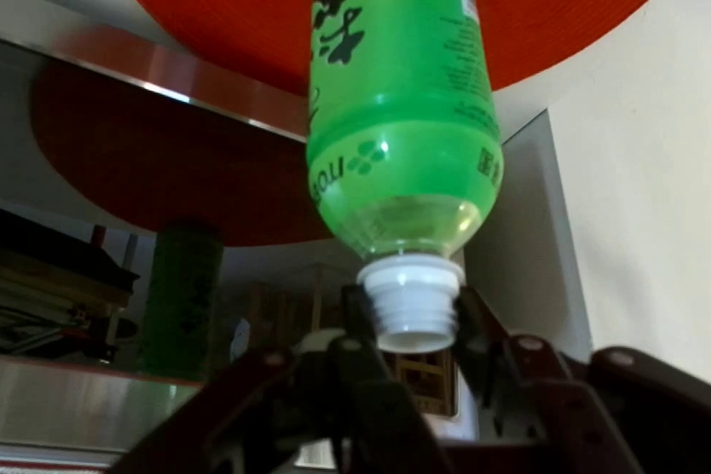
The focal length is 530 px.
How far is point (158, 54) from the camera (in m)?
0.383
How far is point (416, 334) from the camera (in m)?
0.150
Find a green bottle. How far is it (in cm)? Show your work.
Position in the image: (406, 95)
Edges: (307, 177), (502, 177)
Size in the image = 502 - 307 = 195 px
Actual size ≈ 6.1 cm
Distance = focal length * actual size / size in the image = 530 * 6.1 / 195 = 16.6 cm
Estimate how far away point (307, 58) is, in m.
0.423
